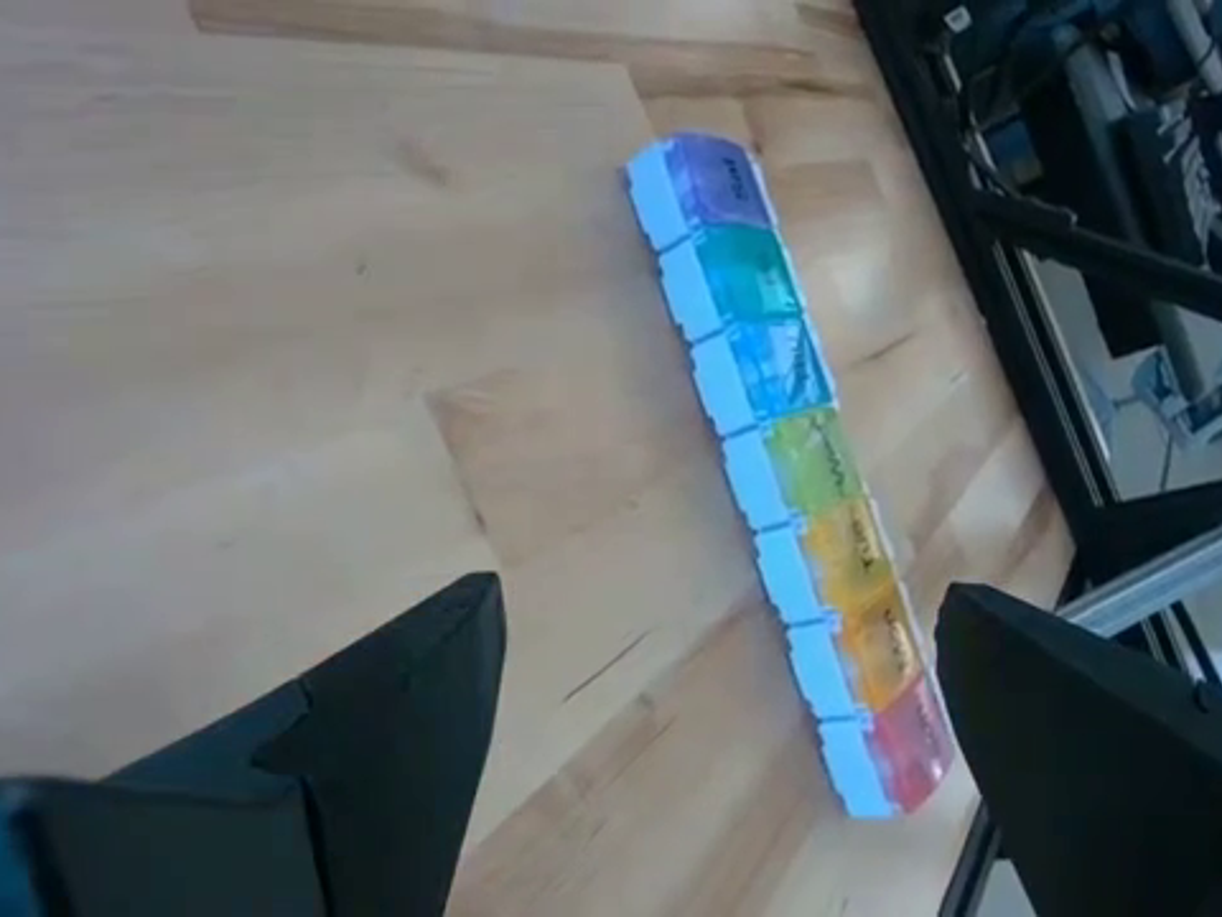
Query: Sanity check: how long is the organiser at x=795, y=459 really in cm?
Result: Approx. 22.5 centimeters
